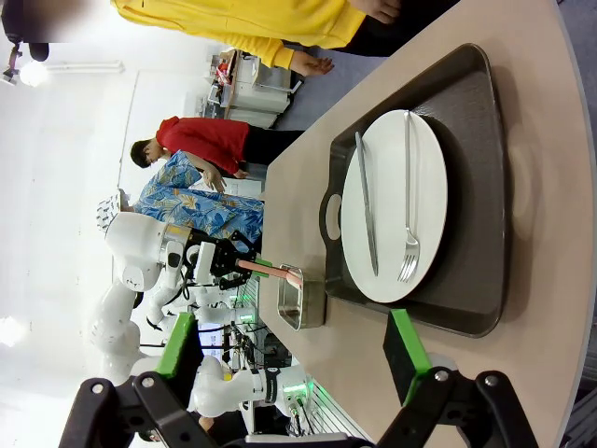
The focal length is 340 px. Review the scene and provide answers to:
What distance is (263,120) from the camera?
4.652m

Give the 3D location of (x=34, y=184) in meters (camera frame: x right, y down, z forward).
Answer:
(-3.842, -0.635, 3.745)

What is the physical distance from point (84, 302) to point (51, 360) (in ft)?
3.725

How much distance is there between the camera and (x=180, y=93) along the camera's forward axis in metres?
4.425

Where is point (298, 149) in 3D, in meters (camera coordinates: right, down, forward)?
(-0.008, -0.220, 0.927)

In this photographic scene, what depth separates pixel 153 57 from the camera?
4136 millimetres

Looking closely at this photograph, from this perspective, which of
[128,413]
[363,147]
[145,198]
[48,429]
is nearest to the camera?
[128,413]

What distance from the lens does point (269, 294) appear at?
1.139 meters

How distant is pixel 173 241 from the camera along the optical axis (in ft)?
2.039

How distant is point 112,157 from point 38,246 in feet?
5.626

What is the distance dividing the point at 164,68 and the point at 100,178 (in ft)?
6.075

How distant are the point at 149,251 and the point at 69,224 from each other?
445.9 cm

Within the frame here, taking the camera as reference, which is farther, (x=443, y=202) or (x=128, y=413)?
(x=443, y=202)

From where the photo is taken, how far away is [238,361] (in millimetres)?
2586

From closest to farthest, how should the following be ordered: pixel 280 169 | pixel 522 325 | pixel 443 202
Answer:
pixel 522 325, pixel 443 202, pixel 280 169

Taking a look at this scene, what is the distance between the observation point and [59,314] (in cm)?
386.7

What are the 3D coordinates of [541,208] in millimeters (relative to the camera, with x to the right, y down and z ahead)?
(207, -17, 238)

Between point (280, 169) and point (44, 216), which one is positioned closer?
point (280, 169)

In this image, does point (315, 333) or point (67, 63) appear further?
point (67, 63)

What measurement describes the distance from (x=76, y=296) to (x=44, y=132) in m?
2.452

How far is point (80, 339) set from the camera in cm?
398.0

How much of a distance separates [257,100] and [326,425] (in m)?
3.909

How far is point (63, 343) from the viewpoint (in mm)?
3866
